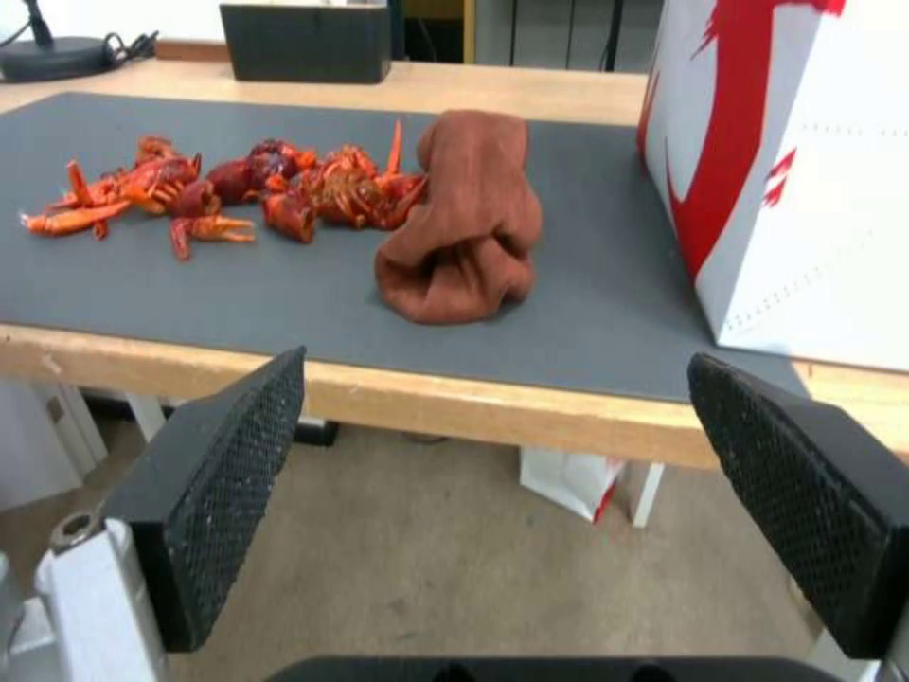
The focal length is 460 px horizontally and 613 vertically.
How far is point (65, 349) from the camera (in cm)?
25.6
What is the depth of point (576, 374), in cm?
23.9
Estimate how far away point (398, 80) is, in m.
0.720
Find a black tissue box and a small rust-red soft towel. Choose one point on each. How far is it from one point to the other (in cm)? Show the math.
Black tissue box: at (276, 41), depth ≈ 67.1 cm
Small rust-red soft towel: at (455, 261), depth ≈ 26.8 cm
Offset in the image plane ≈ 39.6 cm
Depth offset = 67.1 - 26.8 = 40.3 cm
Total distance = √(offset in the image plane² + depth offset²) = √(39.6² + 40.3²) = 56.5 cm
